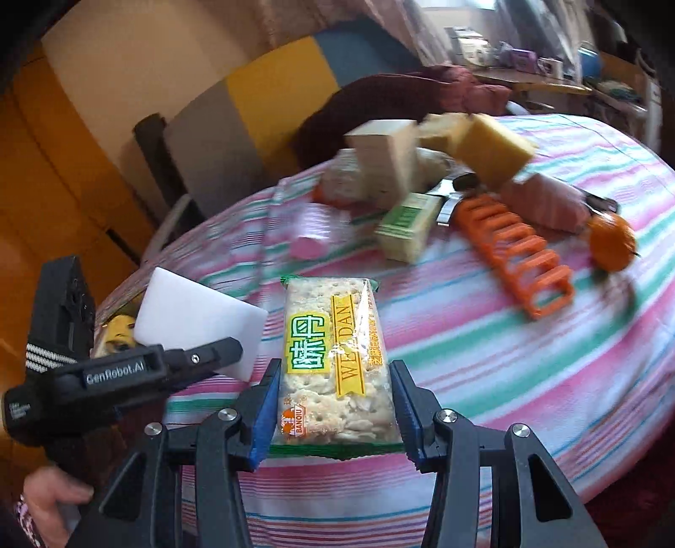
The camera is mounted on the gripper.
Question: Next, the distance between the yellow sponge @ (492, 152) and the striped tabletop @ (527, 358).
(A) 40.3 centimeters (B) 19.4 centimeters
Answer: (B)

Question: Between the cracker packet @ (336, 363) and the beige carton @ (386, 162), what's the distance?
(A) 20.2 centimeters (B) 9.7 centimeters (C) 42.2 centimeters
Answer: (A)

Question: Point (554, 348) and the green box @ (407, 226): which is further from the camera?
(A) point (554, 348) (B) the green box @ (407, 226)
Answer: (B)

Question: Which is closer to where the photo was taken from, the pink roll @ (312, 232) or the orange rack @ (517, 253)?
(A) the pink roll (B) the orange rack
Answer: (B)

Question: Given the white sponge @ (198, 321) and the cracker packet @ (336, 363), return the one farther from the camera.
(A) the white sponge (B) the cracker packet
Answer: (A)

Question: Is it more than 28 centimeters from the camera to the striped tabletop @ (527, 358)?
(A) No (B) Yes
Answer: (A)

